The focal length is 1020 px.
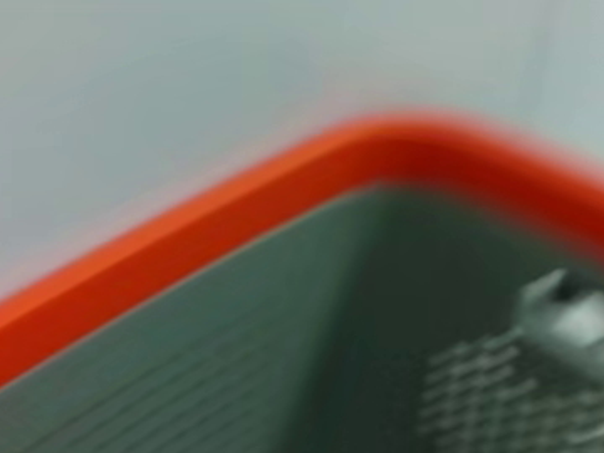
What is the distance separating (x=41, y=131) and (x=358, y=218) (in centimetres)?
13.7

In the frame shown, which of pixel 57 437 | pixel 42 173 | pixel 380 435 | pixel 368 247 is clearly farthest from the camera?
pixel 380 435

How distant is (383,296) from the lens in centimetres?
39.5

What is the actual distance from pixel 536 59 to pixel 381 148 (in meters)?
0.121

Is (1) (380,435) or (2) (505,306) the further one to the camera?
(1) (380,435)

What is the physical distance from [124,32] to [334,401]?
210 mm

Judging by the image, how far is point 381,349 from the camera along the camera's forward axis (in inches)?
16.26

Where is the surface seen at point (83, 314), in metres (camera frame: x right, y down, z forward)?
(-0.066, 0.027, 0.307)

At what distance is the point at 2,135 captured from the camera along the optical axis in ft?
0.866

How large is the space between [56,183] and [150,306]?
59 mm

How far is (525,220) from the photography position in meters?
0.348

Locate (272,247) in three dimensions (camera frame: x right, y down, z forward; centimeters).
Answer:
(-1.0, 0.7, 35.6)

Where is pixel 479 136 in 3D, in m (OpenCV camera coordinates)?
(0.060, -0.031, 0.352)

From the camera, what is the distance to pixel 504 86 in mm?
437

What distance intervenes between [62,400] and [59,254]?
50 mm

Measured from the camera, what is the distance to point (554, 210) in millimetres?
338

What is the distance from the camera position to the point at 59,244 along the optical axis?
298mm

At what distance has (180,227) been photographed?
12.58 inches

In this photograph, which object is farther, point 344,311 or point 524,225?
point 344,311

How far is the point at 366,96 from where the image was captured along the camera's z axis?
369mm

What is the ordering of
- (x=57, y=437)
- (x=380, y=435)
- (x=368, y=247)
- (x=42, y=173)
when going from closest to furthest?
(x=42, y=173) < (x=57, y=437) < (x=368, y=247) < (x=380, y=435)

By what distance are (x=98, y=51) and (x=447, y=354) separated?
0.196 m
